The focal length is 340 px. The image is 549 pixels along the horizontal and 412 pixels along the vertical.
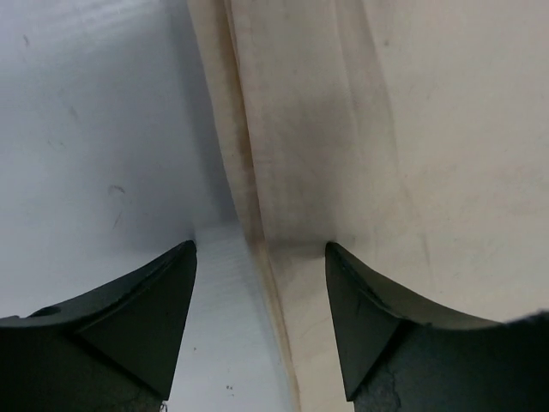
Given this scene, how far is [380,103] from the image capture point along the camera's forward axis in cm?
12.5

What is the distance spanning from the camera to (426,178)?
0.489 ft

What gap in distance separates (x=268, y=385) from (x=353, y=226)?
0.474 feet

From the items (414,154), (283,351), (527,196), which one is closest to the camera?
(414,154)

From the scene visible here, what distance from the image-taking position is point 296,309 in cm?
17.8

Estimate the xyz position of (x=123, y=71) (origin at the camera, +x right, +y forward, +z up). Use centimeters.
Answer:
(-4.8, 10.7, 4.4)

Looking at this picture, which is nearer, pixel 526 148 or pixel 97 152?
pixel 97 152

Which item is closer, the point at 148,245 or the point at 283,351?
the point at 148,245

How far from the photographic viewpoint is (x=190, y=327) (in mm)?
183

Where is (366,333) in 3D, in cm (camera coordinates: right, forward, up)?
(2.3, 8.3, -3.0)

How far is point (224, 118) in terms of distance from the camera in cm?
12.1

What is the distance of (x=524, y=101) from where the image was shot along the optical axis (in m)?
0.136

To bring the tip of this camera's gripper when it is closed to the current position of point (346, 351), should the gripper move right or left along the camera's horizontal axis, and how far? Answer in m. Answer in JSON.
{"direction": "right", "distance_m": 0.028}

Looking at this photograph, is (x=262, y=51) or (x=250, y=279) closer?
(x=262, y=51)

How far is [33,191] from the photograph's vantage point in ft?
0.408

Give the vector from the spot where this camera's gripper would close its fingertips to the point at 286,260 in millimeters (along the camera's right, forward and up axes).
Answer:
(12, 9, -7)

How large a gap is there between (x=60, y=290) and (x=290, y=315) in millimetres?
112

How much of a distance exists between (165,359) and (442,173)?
0.133m

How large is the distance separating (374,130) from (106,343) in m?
0.112

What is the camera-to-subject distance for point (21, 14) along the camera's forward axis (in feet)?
0.309

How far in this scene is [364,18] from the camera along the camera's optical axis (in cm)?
10.8

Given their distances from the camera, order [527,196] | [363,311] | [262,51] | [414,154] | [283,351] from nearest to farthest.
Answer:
[363,311] → [262,51] → [414,154] → [527,196] → [283,351]

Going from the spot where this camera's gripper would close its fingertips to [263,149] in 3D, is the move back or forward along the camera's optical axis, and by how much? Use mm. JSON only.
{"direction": "back", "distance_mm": 21}

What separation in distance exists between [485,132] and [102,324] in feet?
0.510

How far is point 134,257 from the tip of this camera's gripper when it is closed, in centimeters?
5.7

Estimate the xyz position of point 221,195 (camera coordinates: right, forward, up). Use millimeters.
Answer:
(-21, 139, 6)
